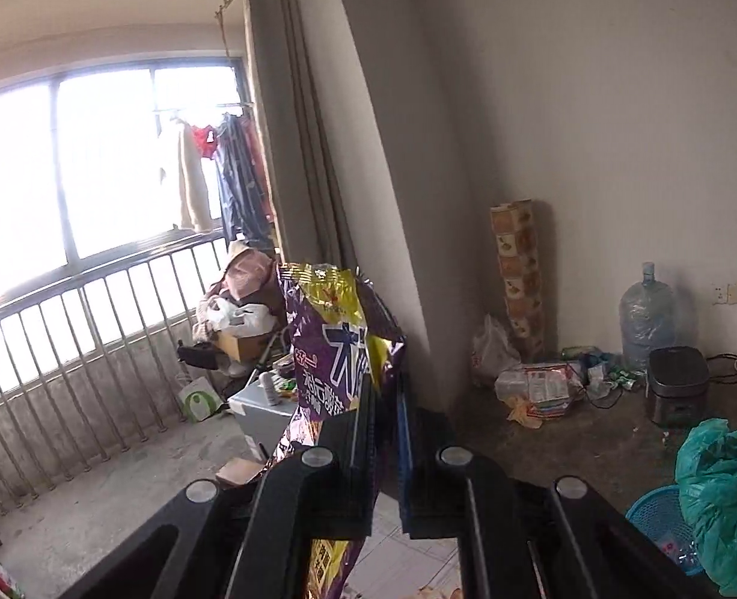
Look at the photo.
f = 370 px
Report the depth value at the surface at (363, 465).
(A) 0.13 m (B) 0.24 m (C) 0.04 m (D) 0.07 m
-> D
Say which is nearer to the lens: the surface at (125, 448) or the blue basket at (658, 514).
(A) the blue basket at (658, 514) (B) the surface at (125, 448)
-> A
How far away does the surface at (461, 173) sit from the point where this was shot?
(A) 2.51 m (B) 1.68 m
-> B
